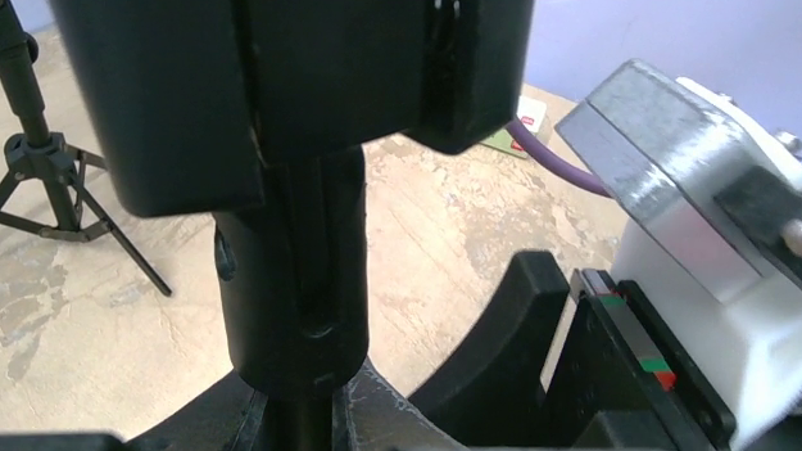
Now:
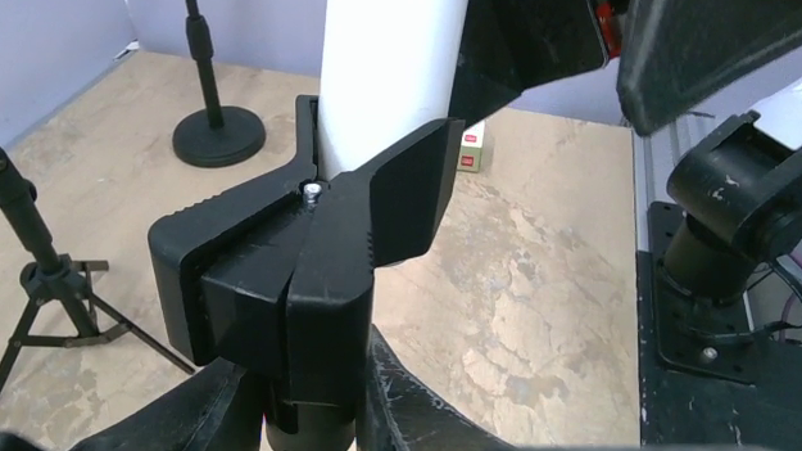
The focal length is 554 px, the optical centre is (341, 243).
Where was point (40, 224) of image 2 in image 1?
[34, 88]
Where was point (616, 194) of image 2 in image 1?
hidden
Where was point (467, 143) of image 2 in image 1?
[523, 124]
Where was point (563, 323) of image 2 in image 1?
hidden
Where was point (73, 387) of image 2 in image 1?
[39, 280]
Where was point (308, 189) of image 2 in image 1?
moved
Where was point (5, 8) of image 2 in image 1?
out of view
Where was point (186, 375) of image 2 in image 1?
[161, 296]
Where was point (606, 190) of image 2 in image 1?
hidden
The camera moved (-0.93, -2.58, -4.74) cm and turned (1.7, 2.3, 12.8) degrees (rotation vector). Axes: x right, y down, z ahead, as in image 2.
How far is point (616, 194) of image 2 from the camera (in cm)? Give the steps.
In image 1: hidden, so can't triangulate
Depth by eye ≈ 57.8 cm
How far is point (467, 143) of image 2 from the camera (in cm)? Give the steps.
In image 1: (523, 124)
Lens distortion: small
With the camera's turn undone = (523, 124) rotated by (-1.7, -2.3, -12.8) degrees = (469, 108)
Shift in y = 108 - 143 = -35 px
Pixels from centre = 108 - 243 = -135 px
Depth = (focal length * move down - pixels from centre * move ahead) / shift = (554 * (-2.58) - (-135) * (-4.74)) / (-35) = (-1429.32 - 639.9) / (-35) = -2069.22 / (-35) = 59.1 cm
